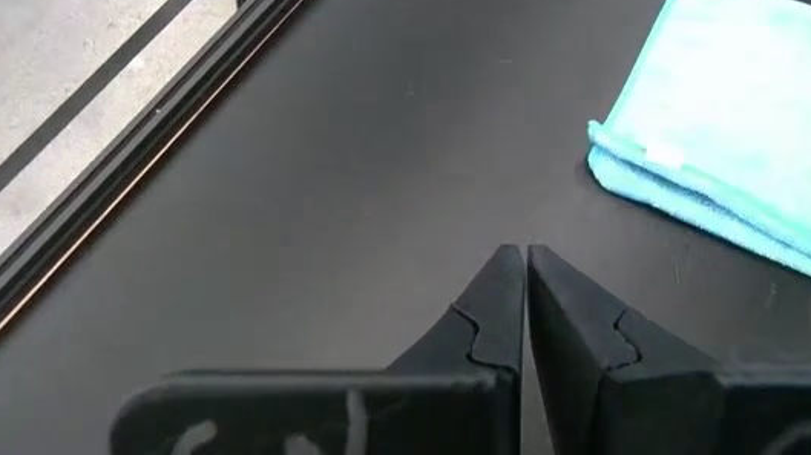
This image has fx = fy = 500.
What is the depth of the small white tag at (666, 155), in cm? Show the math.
Real size: about 2.4 cm
Endpoints: (646, 148), (682, 161)
Size in the image = sqrt((682 - 646)^2 + (161 - 148)^2) = 38 px
Distance from the camera = focal length * real size / size in the image = 500 * 2.4 / 38 = 31.6 cm
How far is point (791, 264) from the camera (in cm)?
29.2
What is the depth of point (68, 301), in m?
0.331
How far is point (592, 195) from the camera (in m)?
0.321
